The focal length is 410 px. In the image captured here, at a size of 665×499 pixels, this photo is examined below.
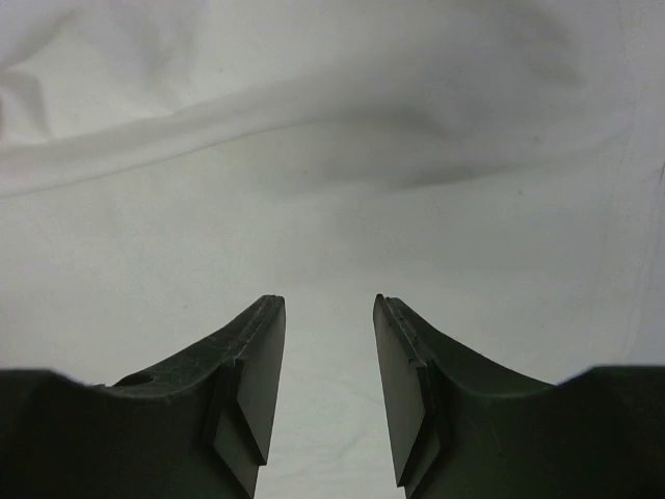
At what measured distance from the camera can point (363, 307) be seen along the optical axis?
22.9cm

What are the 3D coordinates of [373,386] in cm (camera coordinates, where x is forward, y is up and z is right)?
(26.3, -8.9, 2.8)

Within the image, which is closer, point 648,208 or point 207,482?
point 207,482

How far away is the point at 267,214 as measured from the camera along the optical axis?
20.1 centimetres

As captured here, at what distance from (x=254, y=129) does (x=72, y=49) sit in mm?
78

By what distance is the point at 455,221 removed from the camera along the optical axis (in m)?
0.201

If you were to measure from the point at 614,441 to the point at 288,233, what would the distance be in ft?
0.597

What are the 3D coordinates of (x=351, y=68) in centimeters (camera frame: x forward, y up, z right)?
(16.6, 7.3, 0.9)

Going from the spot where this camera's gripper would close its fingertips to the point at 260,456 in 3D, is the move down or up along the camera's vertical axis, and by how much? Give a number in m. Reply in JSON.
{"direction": "down", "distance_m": 0.036}

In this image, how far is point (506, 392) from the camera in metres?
0.062

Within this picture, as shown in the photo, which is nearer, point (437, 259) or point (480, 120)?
point (480, 120)

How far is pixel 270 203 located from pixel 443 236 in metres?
0.087

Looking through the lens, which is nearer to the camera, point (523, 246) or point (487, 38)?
point (487, 38)

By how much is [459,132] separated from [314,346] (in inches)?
5.70

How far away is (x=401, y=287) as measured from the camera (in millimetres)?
222

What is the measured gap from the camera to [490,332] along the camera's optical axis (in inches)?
9.37

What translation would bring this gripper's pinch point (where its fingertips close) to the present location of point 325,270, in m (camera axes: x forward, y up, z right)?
(0.068, 0.007, 0.000)

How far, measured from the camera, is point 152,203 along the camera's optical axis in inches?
7.80

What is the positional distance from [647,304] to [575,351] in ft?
0.155

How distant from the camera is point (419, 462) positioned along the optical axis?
81 mm

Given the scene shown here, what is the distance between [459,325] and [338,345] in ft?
0.236

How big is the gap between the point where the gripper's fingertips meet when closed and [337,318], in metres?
0.088

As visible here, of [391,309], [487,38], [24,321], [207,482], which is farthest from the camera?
[24,321]

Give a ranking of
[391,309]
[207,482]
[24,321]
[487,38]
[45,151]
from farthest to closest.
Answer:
[24,321] → [45,151] → [487,38] → [391,309] → [207,482]

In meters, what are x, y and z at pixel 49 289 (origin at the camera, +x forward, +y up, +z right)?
(0.226, -0.023, -0.157)

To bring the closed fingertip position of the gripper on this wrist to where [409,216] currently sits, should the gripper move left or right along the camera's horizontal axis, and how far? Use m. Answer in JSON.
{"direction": "right", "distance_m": 0.042}

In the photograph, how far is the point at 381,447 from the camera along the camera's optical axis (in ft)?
0.974
